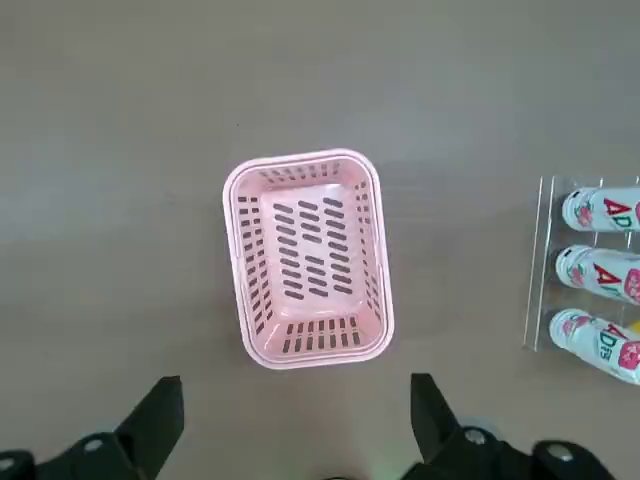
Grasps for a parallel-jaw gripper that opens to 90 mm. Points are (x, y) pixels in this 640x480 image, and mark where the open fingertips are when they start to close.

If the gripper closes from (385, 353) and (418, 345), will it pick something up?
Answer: No

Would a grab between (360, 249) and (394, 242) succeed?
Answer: Yes

